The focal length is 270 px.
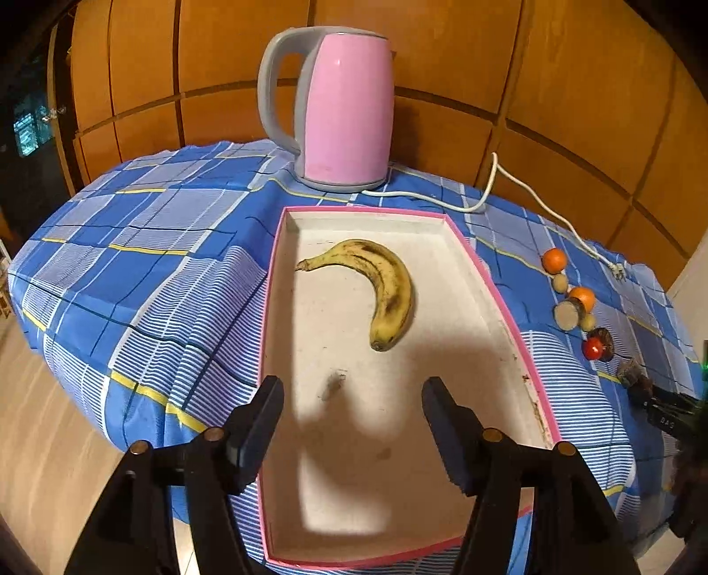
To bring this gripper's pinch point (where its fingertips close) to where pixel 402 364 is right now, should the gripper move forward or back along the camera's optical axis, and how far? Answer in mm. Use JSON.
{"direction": "forward", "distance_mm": 62}

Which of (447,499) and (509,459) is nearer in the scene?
(509,459)

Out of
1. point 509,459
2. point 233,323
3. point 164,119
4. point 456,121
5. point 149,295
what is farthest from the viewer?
point 164,119

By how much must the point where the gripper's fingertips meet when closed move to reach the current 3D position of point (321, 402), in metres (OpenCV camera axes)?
(-0.019, 0.026, 0.037)

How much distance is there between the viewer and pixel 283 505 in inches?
4.78

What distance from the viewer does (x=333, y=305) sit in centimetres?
22.2

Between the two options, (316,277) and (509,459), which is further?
(316,277)

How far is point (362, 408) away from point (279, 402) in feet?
0.254

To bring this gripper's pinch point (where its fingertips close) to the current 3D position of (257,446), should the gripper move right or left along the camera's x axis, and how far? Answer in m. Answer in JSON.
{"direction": "left", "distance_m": 0.031}

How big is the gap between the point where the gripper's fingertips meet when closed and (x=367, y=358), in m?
0.064

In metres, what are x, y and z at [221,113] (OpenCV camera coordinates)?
(-0.315, -0.472, 0.474)

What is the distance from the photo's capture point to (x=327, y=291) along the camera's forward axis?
0.232 meters

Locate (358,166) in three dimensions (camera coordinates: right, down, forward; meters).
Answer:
(0.009, -0.194, 0.337)

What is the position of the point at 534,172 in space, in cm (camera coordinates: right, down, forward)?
(36.9, -27.4, 40.6)

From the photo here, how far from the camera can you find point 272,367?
169 millimetres

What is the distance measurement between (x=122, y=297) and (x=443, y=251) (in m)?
0.352

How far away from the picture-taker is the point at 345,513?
0.123 meters

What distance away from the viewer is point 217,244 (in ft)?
0.889

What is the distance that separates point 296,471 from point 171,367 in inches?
4.50

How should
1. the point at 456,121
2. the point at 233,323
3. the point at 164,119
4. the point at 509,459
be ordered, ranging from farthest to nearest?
the point at 164,119 > the point at 456,121 > the point at 233,323 > the point at 509,459

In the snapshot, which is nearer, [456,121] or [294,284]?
[294,284]

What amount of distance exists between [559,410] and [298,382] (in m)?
0.213

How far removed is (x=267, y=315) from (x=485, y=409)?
0.557 feet

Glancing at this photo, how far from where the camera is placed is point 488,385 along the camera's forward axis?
0.610ft

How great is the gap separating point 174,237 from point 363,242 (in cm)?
23.6

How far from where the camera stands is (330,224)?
0.287 metres

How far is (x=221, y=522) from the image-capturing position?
4.1cm
